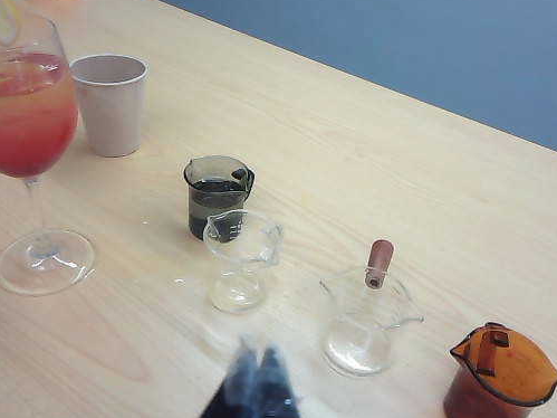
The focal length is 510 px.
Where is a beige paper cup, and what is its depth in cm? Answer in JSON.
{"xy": [108, 100], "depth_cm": 51.4}
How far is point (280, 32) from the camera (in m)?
1.77
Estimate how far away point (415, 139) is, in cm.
68.6
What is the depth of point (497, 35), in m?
1.38
